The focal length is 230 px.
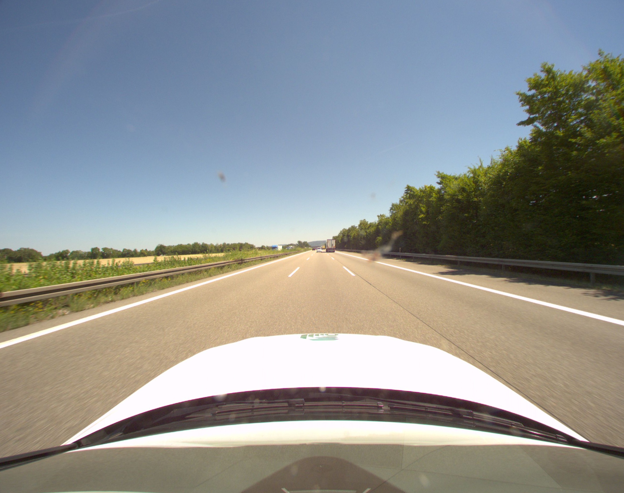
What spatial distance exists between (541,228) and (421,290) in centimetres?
921

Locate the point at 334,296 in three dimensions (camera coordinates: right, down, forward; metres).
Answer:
(0.58, 1.57, 7.30)

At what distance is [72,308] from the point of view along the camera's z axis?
605 cm

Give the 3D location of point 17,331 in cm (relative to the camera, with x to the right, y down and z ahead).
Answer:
(-587, 167, 459)

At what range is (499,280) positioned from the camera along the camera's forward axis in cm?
984

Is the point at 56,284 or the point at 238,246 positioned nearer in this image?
the point at 56,284

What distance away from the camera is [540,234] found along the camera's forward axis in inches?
476

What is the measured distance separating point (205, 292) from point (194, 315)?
3175 mm

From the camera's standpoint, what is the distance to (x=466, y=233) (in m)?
18.2

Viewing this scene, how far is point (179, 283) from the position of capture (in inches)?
417

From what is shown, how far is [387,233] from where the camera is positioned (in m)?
38.1

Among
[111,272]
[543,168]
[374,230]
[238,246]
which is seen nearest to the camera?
[111,272]

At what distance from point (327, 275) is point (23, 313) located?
1007 centimetres

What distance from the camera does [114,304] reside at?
682 centimetres

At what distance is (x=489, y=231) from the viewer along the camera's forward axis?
1600 centimetres

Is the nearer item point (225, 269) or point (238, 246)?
point (225, 269)

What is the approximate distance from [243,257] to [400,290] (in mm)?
15460

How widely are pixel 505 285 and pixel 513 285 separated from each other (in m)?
0.23

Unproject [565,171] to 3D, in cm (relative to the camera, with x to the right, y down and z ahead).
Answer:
(1180, -344, 1105)

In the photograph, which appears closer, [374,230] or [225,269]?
[225,269]

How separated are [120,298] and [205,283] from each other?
11.0 feet

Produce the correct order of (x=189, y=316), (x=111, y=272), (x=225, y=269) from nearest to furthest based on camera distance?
(x=189, y=316), (x=111, y=272), (x=225, y=269)

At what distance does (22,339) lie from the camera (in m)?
4.11
